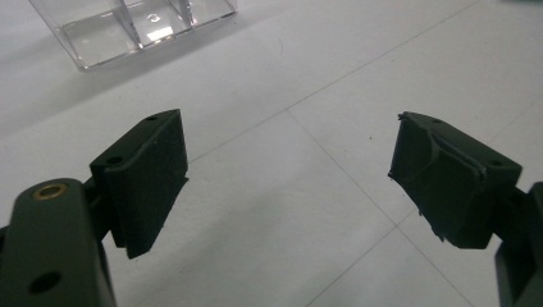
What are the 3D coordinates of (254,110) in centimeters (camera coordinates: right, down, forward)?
(-1.1, -2.7, 17.7)

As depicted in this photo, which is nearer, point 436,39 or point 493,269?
point 493,269

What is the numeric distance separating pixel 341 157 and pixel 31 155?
17.4cm

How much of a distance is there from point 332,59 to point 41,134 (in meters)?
0.192

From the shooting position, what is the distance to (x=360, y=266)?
132 mm

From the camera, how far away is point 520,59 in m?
0.207

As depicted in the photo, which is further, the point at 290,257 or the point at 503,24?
the point at 503,24

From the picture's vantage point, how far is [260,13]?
0.228m

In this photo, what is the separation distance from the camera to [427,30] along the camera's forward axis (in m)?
0.222

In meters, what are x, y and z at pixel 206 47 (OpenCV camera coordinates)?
(-0.048, -0.078, 0.204)

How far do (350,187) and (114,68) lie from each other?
0.567 feet

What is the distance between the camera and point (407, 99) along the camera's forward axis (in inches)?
7.25

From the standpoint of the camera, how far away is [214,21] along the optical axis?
22.0cm

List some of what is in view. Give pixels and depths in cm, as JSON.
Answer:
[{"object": "box", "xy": [137, 28], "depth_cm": 21.1}]

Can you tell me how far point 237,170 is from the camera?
15.5 centimetres

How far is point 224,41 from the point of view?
209 mm

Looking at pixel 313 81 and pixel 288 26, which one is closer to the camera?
pixel 313 81

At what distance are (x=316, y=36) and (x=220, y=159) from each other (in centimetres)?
12.8
